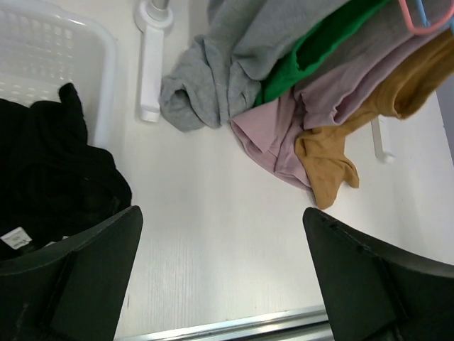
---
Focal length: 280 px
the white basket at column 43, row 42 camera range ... 31.9 centimeters
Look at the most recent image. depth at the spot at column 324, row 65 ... 38.8 centimeters
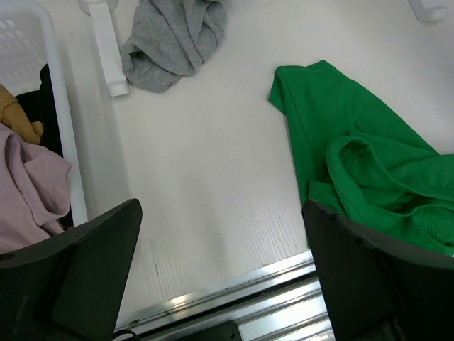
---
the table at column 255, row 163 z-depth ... 39.7 centimeters
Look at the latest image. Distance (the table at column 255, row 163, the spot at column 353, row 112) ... 16.2 centimeters
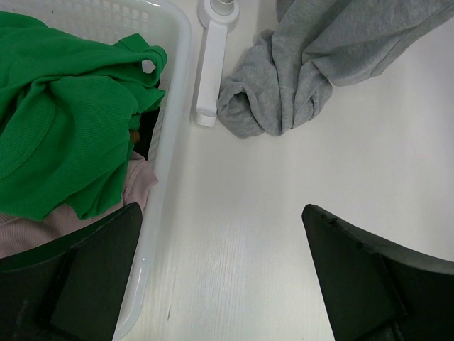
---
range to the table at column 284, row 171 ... 41.4 centimeters
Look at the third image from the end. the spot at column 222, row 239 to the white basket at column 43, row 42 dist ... 34.5 centimeters
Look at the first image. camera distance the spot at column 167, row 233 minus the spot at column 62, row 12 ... 9.4 centimeters
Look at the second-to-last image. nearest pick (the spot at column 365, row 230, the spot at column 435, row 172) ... The spot at column 365, row 230
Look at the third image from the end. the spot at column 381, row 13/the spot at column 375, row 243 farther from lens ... The spot at column 381, row 13
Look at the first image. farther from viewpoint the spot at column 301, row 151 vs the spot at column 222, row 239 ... The spot at column 301, row 151
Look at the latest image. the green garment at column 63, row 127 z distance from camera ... 21.6 centimeters
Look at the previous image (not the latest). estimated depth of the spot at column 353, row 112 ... 40.1 centimeters
